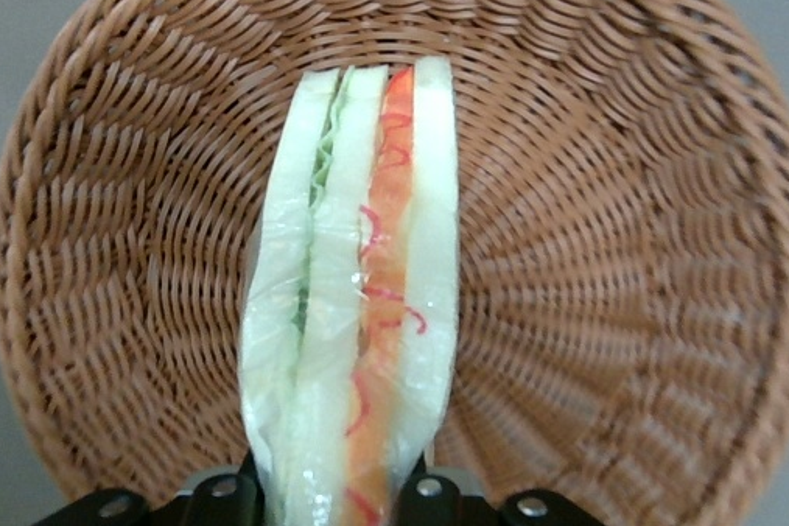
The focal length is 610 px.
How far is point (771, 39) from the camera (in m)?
0.24
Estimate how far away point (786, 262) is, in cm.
19.6
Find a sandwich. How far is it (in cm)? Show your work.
Position in the image: (349, 333)
Edges: (241, 334), (456, 334)
Span in the image = 456 - 241 = 215 px
True span ≈ 5.0 cm
Distance from the camera = focal length × true span / span in the image = 610 × 5.0 / 215 = 14.2 cm
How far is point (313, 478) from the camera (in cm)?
12.5
